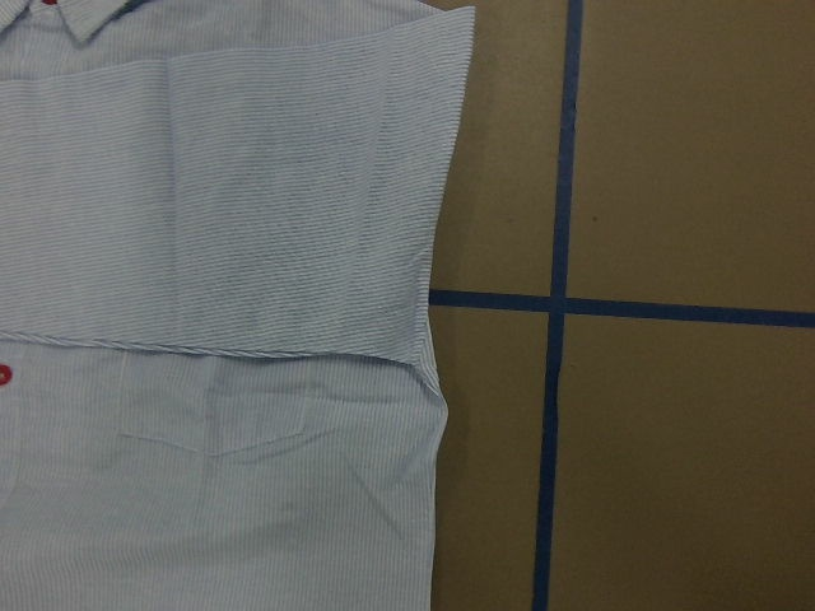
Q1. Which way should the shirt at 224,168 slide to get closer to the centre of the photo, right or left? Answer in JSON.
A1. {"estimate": "right"}

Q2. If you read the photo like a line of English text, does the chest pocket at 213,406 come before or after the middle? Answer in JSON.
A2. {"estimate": "before"}

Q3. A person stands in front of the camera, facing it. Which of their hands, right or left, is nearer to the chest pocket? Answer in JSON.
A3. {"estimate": "right"}

